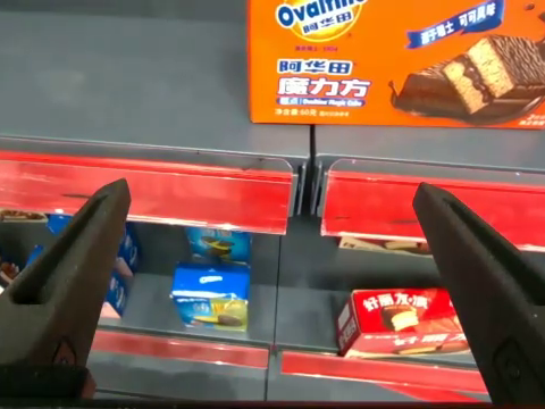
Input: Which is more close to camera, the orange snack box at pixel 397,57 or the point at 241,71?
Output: The orange snack box at pixel 397,57.
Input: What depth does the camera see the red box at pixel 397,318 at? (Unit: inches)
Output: Roughly 18 in.
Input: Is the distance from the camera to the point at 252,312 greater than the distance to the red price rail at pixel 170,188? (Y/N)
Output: Y.
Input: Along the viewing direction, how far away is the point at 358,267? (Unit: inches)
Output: Roughly 24 in.
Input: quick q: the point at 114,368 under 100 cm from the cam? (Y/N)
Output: Y.
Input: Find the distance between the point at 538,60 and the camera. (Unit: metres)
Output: Roughly 0.19 m.
